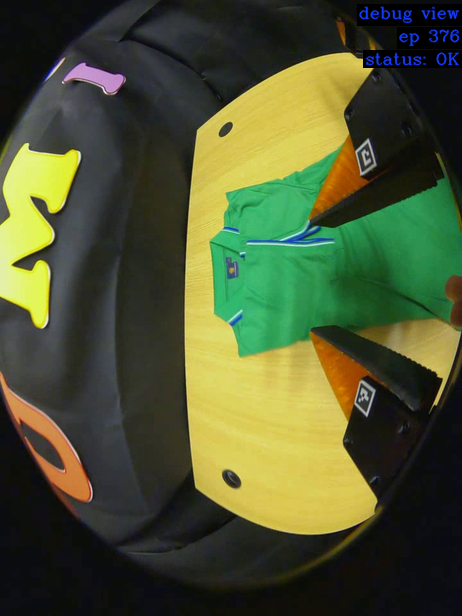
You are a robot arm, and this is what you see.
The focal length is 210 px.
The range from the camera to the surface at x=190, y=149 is 46.3 cm.
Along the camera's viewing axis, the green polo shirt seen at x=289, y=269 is 27.3 cm out.
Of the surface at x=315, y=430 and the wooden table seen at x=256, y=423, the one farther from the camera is the wooden table seen at x=256, y=423.
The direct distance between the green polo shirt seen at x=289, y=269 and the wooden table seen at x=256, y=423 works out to 25.0 cm.
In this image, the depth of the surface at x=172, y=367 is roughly 41.0 cm.
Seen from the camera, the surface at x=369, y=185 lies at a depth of 6.0 cm.
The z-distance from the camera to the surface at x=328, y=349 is 12.0 cm.
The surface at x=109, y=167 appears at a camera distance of 27.1 cm.
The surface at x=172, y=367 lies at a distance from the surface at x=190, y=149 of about 59.5 cm.
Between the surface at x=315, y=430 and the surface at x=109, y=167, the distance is 60.3 cm.
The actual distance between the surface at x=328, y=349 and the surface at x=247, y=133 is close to 43.7 cm.
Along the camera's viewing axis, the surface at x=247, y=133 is 31.2 cm out.
